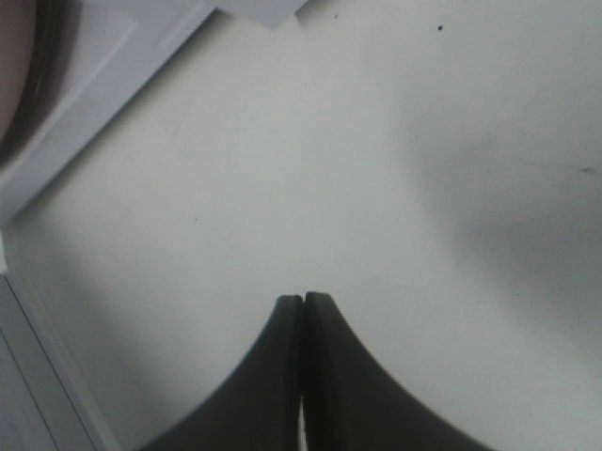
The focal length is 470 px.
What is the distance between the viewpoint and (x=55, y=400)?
0.342 m

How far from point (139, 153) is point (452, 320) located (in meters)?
0.214

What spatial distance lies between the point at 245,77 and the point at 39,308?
0.269m

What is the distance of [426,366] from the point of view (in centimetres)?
18.9

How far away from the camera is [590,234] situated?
6.10 inches

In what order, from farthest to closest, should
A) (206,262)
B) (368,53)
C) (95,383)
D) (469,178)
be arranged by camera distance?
(95,383) → (206,262) → (368,53) → (469,178)

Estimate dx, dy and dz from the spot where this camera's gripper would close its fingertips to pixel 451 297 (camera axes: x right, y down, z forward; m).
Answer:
(0.058, 0.003, 0.062)

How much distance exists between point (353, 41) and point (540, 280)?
123 millimetres

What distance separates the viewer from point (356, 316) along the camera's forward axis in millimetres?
207

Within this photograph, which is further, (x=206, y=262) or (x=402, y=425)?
(x=206, y=262)

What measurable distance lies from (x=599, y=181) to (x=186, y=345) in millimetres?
223

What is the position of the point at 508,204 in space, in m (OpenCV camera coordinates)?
(0.074, -0.001, 0.170)

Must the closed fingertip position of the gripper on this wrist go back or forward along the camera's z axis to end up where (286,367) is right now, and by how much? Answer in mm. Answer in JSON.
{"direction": "back", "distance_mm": 38}

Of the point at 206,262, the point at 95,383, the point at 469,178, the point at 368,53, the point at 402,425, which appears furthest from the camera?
the point at 95,383

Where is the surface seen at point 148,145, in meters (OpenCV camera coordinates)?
(-0.095, -0.039, 0.294)

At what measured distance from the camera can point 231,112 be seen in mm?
251

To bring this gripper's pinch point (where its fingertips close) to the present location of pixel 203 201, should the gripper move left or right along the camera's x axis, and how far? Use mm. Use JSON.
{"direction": "left", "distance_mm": 55}

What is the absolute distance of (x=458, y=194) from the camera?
180mm

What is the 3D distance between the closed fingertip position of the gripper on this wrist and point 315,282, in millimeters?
100

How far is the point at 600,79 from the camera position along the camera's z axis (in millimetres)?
152

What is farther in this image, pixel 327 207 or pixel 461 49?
pixel 327 207

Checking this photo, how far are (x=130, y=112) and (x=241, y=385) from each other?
0.872 ft

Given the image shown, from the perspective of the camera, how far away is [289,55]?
0.228m

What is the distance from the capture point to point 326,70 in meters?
0.215

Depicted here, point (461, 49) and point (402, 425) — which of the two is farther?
point (461, 49)

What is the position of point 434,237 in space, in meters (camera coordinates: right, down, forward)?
(0.053, 0.012, 0.186)

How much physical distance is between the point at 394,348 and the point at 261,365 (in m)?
0.127
